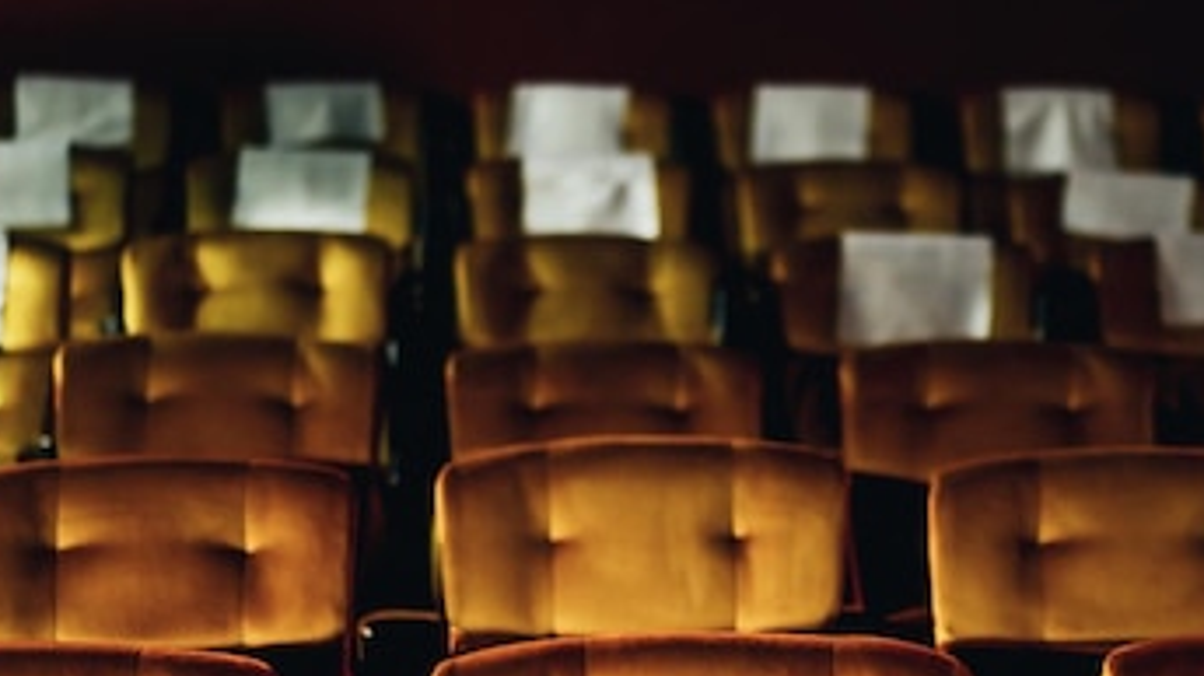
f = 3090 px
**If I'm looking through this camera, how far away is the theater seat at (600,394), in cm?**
475.3 centimetres

